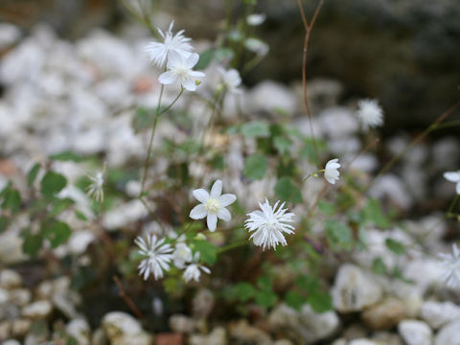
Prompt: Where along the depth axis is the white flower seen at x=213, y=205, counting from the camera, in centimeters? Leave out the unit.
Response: 23

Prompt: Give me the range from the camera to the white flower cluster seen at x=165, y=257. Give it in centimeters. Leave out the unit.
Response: 25

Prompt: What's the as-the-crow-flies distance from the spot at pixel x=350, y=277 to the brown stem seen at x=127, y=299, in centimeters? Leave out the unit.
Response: 11

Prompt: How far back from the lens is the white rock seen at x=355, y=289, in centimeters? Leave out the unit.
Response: 31

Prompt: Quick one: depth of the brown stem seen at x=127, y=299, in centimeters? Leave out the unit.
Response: 30

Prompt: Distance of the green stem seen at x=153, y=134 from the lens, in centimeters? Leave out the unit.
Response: 26

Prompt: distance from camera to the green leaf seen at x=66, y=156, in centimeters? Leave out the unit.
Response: 29

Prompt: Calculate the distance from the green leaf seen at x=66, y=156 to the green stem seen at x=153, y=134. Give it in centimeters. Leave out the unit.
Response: 5

